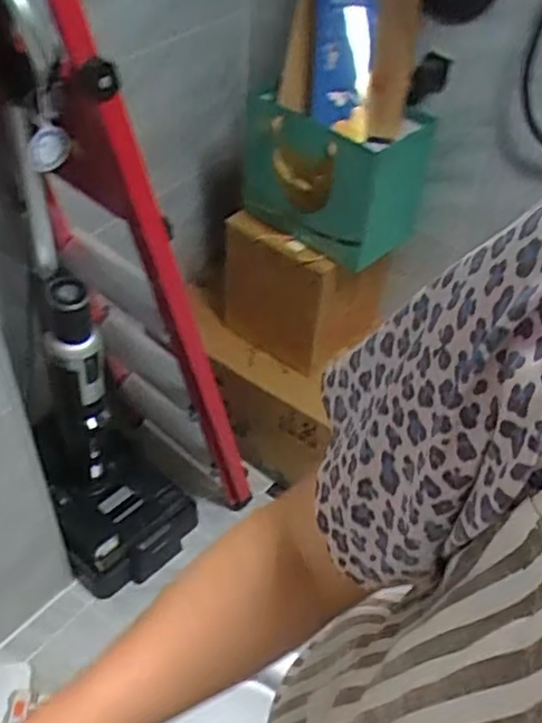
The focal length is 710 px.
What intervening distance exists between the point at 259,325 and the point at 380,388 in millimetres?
1417

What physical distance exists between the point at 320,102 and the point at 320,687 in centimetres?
107.7

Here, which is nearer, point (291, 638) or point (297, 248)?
point (291, 638)

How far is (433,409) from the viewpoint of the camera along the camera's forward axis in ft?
0.93

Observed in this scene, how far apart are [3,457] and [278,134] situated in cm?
75.9

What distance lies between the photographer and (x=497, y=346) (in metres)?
0.24

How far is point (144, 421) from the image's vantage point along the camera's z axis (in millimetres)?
1850

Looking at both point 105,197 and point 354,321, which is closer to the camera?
point 105,197

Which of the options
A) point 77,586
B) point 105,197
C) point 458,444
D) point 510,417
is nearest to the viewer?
point 510,417

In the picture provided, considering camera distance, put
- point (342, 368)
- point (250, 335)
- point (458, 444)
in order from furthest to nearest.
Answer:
point (250, 335) → point (342, 368) → point (458, 444)

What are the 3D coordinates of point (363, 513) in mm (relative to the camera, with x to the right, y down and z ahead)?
(44, 73, 334)

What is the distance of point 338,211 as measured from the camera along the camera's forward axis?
4.545 ft

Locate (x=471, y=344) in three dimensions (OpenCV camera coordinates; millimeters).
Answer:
(73, -6, 260)

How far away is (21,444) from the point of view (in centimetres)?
127.2

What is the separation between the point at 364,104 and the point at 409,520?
118.0cm

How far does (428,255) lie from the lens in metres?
1.55

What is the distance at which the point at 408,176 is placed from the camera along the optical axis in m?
1.35

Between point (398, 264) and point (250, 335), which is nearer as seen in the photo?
point (398, 264)

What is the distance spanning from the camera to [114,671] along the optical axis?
1.252ft

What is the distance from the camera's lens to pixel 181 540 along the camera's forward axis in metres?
1.67

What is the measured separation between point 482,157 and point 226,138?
0.69 metres

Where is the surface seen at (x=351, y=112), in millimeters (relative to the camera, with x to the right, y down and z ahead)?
(146, -449, 1344)
